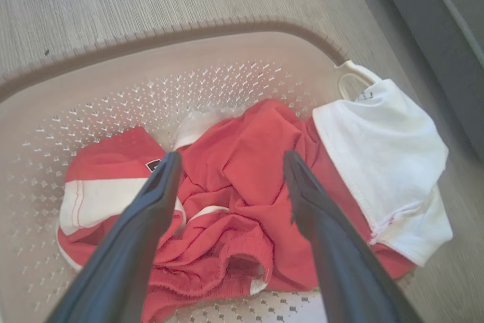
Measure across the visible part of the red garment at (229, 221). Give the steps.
Actual size ~ 14.2 cm
Edges: (190, 145), (262, 287)
Size in the image = sqrt((262 - 190)**2 + (287 - 145)**2) = 159 px
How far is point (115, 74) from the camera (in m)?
0.185
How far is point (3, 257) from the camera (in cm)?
15.0
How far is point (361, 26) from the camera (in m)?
0.466
